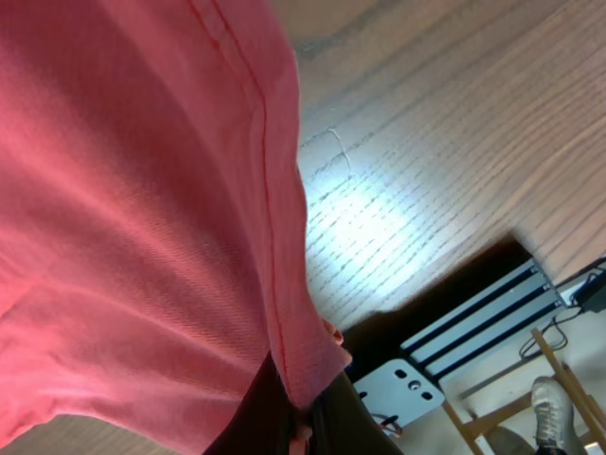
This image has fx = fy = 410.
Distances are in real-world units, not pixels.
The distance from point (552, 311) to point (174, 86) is 271mm.
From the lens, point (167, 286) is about 215mm away.
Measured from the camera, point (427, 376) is 283mm away.
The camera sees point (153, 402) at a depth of 253mm.
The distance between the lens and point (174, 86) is 188mm.
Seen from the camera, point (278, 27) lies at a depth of 186mm.
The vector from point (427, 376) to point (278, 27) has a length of 237mm.
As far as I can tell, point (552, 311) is 275mm from the camera.
